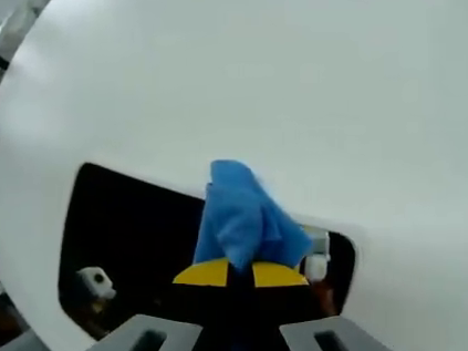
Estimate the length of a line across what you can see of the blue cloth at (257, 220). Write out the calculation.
Physical size ≈ 4.9 cm
Endpoints: (203, 210), (300, 228)
Size in the image = √((300 − 203)² + (228 − 210)²) = 99 px
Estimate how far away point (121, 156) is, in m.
0.18
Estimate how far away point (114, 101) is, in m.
0.20
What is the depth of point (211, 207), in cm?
11.2
